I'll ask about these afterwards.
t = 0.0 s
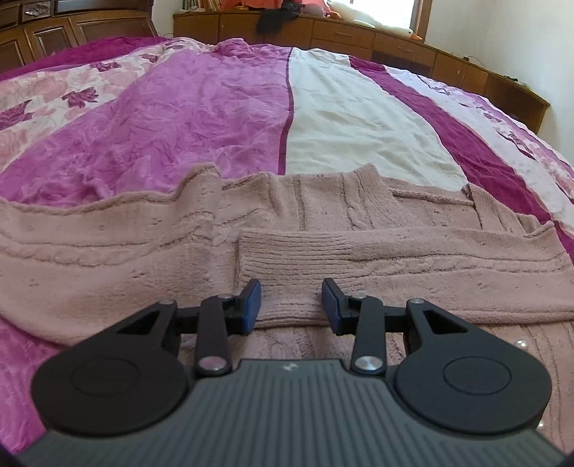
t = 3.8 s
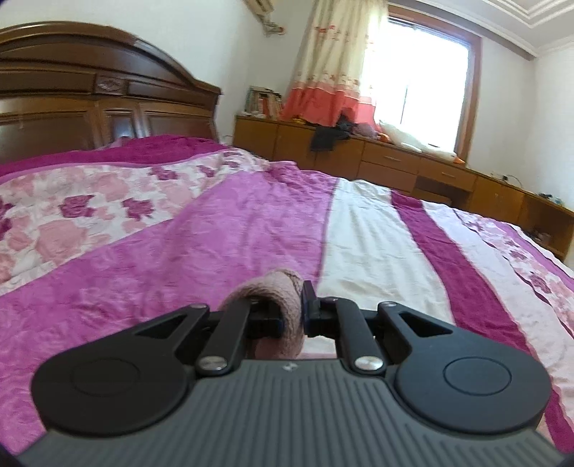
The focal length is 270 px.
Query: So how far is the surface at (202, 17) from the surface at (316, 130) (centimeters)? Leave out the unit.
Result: 133.3
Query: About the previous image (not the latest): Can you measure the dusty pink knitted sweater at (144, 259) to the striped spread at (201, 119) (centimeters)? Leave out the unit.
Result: 28.3
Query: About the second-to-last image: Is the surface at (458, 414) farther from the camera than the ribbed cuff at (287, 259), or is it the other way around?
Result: ribbed cuff at (287, 259)
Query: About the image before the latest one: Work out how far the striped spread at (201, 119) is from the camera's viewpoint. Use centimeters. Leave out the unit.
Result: 36.4
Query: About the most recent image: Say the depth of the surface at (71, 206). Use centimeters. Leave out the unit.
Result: 42.8
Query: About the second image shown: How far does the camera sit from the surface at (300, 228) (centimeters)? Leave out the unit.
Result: 71.1
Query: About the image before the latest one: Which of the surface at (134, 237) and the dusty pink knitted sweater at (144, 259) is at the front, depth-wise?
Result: dusty pink knitted sweater at (144, 259)
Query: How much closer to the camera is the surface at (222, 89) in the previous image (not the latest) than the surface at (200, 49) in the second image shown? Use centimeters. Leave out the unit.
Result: 94.2
